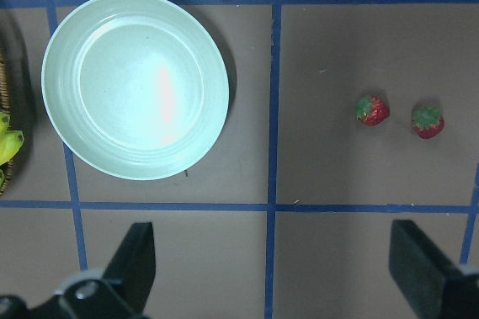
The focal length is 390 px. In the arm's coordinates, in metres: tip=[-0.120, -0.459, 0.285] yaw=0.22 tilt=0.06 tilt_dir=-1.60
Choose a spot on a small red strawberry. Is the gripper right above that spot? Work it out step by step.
Small red strawberry: pixel (372, 111)
Spot straight below the gripper: (263, 99)
Gap right in the image ≈ 0.112 m
Gap up in the image ≈ -0.009 m
Image right, in the arm's axes = (cos(yaw), sin(yaw)) = (cos(0.22), sin(0.22)) = (0.976, 0.218)
Image up, in the arm's axes = (-sin(yaw), cos(yaw)) = (-0.218, 0.976)
Move = gap right × image right + gap up × image up = 0.112 × (0.976, 0.218) + (-0.009) × (-0.218, 0.976) = (0.111, 0.016) m
Target = tip + move = (-0.120, -0.459) + (0.111, 0.016) = (-0.009, -0.443) m
Distance to move = √(0.111² + 0.016²) = 0.112 m
Lined up (within 0.02 m)? 0.112 ≥ 0.02, so no
